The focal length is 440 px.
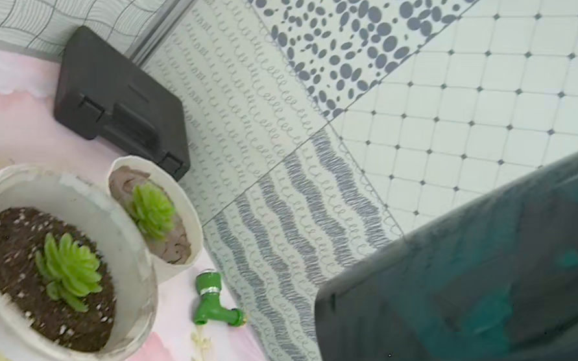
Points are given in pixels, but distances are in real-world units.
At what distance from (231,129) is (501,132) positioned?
0.39 meters

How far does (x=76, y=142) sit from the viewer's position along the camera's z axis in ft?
2.00

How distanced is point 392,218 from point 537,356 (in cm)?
54.1

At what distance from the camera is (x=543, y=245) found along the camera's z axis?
196 millimetres

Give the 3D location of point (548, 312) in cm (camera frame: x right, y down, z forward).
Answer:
(8.7, 4.6, 18.3)

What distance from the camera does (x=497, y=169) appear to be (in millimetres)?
672

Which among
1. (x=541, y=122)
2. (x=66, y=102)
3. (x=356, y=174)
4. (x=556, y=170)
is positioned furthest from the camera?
(x=356, y=174)

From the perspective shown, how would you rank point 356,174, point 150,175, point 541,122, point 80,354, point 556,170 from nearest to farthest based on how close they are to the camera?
1. point 556,170
2. point 80,354
3. point 150,175
4. point 541,122
5. point 356,174

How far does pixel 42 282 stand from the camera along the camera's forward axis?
11.88 inches

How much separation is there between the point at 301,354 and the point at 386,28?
496 millimetres

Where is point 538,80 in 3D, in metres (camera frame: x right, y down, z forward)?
(0.285, -0.106, 0.658)

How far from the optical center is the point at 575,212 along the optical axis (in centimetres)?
20.0

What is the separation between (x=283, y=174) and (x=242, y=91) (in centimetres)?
15.7

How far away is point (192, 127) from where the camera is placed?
0.84 m

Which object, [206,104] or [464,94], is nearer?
[464,94]

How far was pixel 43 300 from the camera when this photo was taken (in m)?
0.29

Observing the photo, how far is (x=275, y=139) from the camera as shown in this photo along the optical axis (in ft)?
2.56

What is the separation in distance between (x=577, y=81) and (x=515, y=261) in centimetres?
52.3

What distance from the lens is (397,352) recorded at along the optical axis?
0.624 feet

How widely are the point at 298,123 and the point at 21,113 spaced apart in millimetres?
434

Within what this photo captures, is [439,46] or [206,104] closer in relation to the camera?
[439,46]

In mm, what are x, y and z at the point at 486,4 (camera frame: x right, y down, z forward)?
(231, -202, 677)

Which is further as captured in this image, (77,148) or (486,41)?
(486,41)
